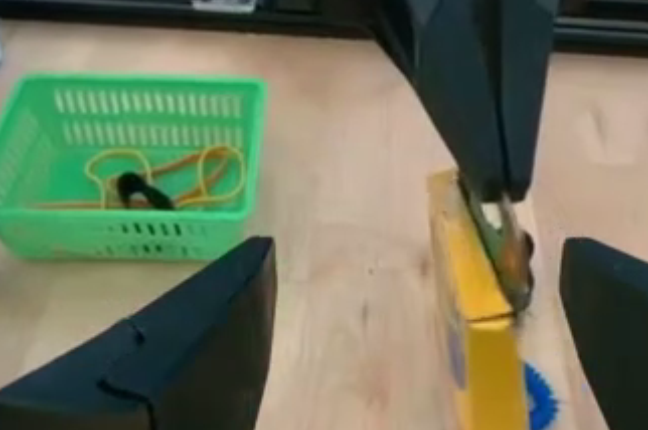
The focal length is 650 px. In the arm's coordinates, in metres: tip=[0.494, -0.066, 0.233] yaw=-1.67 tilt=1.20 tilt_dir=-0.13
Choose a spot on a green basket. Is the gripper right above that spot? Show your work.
Green basket: at (77, 115)
Going straight down, the gripper lands: below the image
Error right in the image: about -0.183 m
Error up in the image: about 0.261 m
Image right, in the arm's axes = (cos(yaw), sin(yaw)) = (cos(-1.67), sin(-1.67)) = (-0.099, -0.995)
Image up, in the arm's axes = (-sin(yaw), cos(yaw)) = (0.995, -0.099)
Move = error right * image right + error up * image up = -0.183 * (-0.099, -0.995) + 0.261 * (0.995, -0.099) = (0.278, 0.156) m
Goal = tip + move = (0.494, -0.066) + (0.278, 0.156) = (0.772, 0.090) m
Distance to move = sqrt(0.278^2 + 0.156^2) = 0.319 m
Lined up (within 0.02 m)? 0.319 >= 0.02, so no
